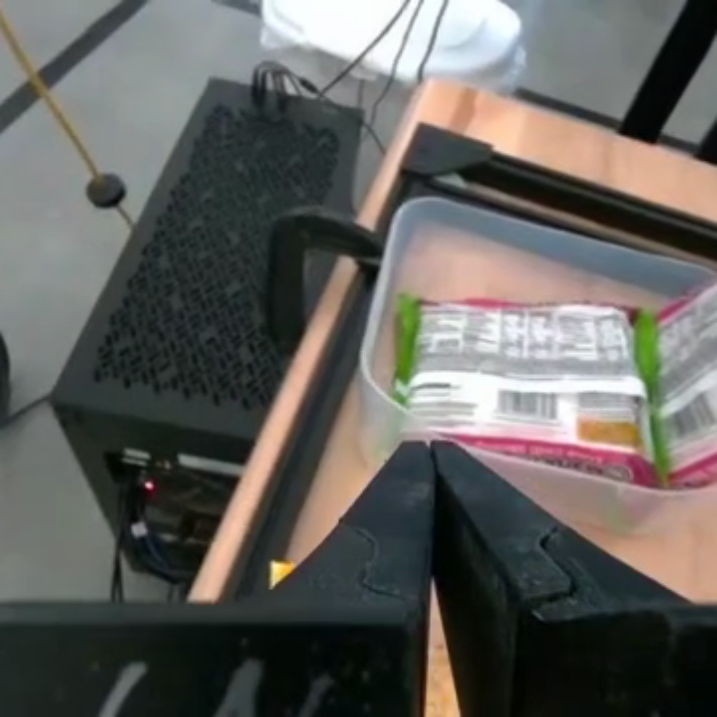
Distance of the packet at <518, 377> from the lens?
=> 34.1 cm
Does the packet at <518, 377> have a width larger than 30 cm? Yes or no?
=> no
